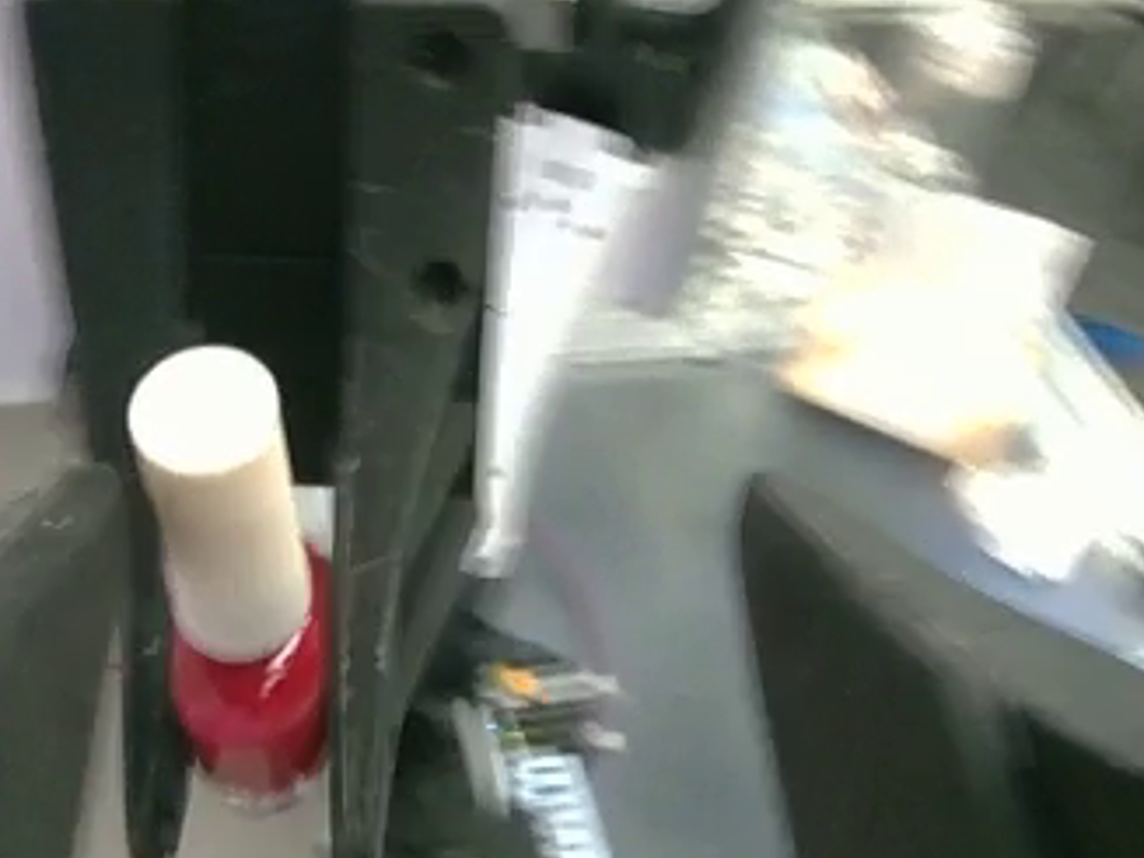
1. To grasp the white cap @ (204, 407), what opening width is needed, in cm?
Roughly 1.4 cm.
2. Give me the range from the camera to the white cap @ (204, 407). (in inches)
Roughly 5.5 in.
